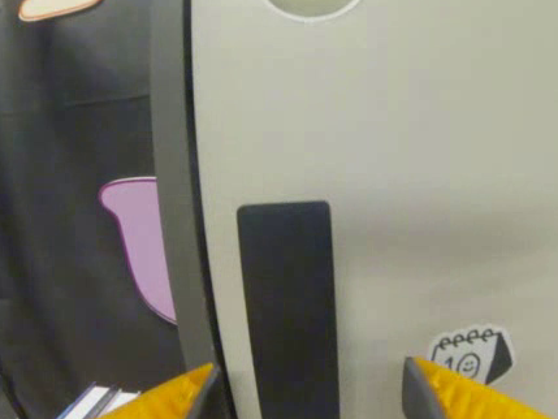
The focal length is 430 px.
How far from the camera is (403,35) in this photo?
0.131 m

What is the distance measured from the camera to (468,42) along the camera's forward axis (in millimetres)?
130

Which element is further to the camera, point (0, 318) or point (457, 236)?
point (0, 318)

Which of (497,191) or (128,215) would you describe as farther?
(128,215)

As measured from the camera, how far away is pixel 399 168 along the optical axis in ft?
0.445

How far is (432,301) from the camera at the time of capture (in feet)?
0.457

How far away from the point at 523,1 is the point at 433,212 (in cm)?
10.3

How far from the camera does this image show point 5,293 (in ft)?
2.191

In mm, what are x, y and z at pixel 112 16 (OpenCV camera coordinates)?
(-296, -379, 630)

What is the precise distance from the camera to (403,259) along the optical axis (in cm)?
13.8

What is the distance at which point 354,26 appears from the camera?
0.132 meters

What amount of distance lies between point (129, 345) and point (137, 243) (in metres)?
0.218

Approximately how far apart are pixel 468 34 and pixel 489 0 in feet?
0.069

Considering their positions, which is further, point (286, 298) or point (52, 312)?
point (52, 312)

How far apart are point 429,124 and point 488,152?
24mm

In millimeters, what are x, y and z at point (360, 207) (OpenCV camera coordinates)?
(27, -1, 137)

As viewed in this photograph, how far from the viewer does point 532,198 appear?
5.29 inches

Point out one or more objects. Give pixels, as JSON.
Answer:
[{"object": "tall black rectangular handle strip", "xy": [286, 340]}]
